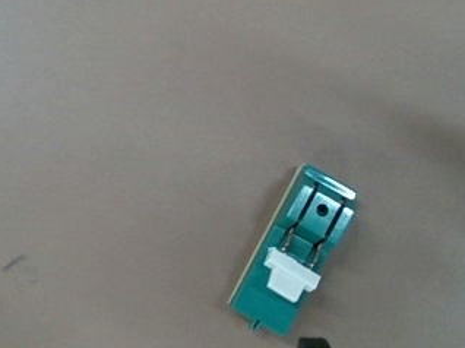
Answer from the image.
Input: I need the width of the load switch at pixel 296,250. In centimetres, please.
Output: Something like 4.9 cm.
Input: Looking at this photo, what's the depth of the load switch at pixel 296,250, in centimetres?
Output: It's about 40.3 cm away.
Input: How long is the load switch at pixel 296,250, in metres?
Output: Around 0.123 m, longest side.
